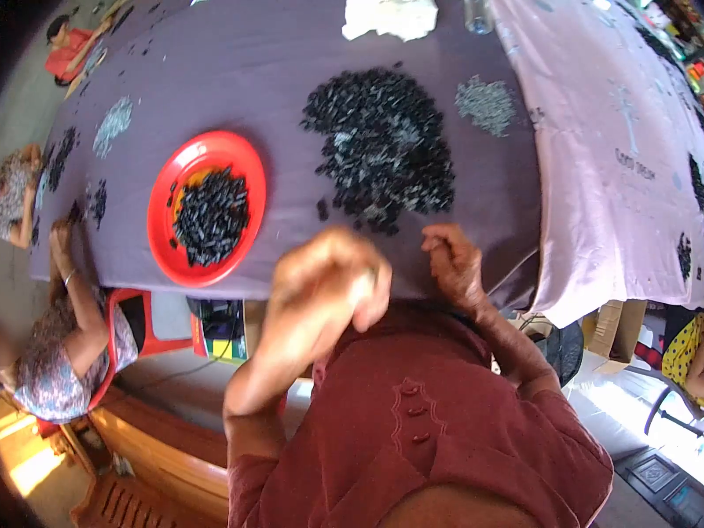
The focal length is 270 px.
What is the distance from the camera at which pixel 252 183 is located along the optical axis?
39.7 centimetres

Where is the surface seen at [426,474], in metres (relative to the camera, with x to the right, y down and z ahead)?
(0.049, 0.147, 0.142)

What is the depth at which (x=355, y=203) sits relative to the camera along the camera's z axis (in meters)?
0.39

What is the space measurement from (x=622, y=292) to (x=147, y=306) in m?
1.34

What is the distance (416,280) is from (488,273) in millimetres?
120

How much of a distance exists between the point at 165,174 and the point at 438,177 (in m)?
0.48

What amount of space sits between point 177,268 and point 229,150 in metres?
0.22

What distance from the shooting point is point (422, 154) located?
14.74 inches

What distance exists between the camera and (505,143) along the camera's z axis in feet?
1.26

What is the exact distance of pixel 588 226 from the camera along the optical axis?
1.136ft

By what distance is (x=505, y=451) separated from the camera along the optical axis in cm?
15.1

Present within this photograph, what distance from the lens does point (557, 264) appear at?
36.8 cm

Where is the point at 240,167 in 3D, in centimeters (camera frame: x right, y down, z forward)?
(-18.8, -16.0, 40.4)

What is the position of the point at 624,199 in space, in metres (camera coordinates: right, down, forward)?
(0.591, -0.155, 0.352)

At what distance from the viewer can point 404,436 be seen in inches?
7.28

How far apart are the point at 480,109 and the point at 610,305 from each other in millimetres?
873

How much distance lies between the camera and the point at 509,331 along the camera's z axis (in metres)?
0.33
